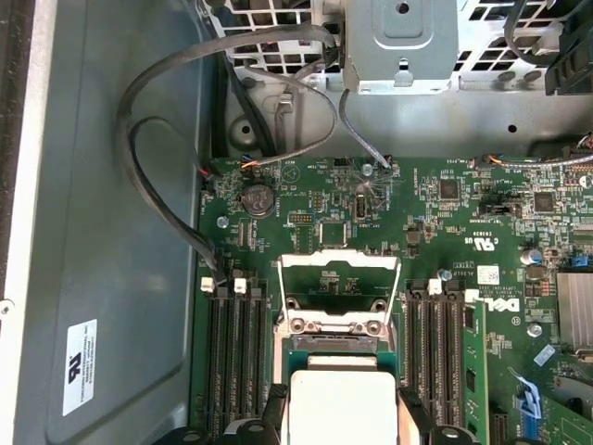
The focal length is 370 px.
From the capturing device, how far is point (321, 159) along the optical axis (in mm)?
244

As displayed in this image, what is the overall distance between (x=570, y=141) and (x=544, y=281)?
100 millimetres

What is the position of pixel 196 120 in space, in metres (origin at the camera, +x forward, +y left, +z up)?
(0.246, 0.067, 0.071)

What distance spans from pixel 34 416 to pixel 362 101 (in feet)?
0.804

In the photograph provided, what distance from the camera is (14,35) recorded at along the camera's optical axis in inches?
3.96

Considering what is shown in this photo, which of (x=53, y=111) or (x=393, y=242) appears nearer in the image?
(x=53, y=111)

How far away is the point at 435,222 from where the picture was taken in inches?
9.18

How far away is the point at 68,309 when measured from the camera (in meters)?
0.125

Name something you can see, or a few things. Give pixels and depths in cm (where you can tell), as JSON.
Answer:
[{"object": "thin silvery hinged cpu cover", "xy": [338, 262]}, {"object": "green motherboard", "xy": [445, 213], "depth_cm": 23.3}]

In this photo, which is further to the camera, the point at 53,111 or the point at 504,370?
the point at 504,370

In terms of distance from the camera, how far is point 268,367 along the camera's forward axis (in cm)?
22.9

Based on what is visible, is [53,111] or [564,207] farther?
[564,207]

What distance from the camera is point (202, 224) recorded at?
0.245 metres

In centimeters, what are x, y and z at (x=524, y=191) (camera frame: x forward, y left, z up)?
(23.1, -14.4, 2.2)

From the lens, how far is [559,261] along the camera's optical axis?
0.225m

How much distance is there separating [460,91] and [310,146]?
0.121 metres

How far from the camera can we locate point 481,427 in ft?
0.636

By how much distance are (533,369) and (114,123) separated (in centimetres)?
26.1
